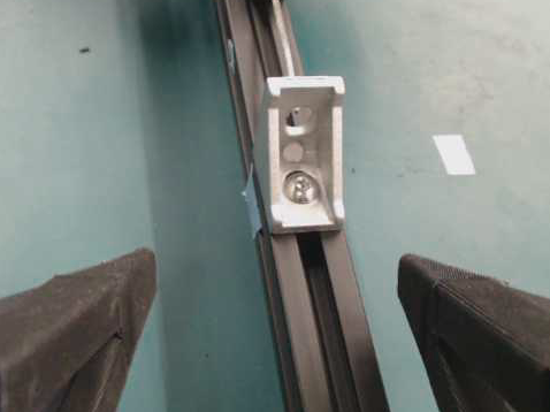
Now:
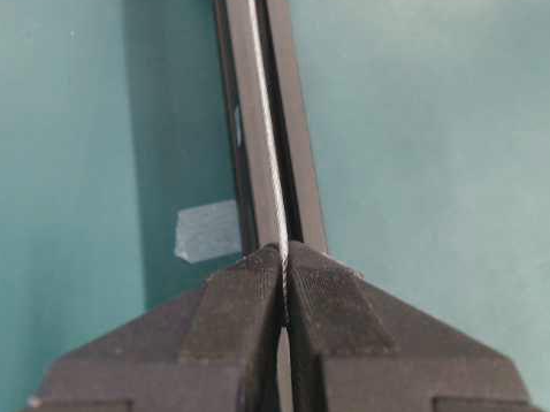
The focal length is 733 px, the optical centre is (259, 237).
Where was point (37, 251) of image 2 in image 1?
out of view
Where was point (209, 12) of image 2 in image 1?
[261, 286]
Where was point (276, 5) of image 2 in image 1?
[345, 292]
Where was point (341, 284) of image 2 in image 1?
on the gripper
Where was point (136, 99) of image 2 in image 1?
out of view
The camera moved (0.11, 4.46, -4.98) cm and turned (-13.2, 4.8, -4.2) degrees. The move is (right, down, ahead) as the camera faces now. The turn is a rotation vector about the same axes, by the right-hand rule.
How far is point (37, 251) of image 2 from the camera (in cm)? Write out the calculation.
Match in image 1: out of view, so can't triangulate
Depth by eye ≈ 21.6 cm
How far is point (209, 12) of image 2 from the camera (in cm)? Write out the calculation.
Match in image 1: (261, 286)
Lens distortion: small
With the camera's turn undone = (261, 286) rotated by (13.2, -4.8, 4.2) degrees = (202, 114)
Disparity in y = 114 − 12 = 102 px
Pixels from centre = 114 − 237 = -123 px
Depth = (focal length × move down − pixels from centre × move ahead) ÷ disparity = (733 × 4.46 − (-123) × (-4.98)) ÷ 102 = (3269.18 − 612.54) ÷ 102 = 2656.64 ÷ 102 = 26.0 cm
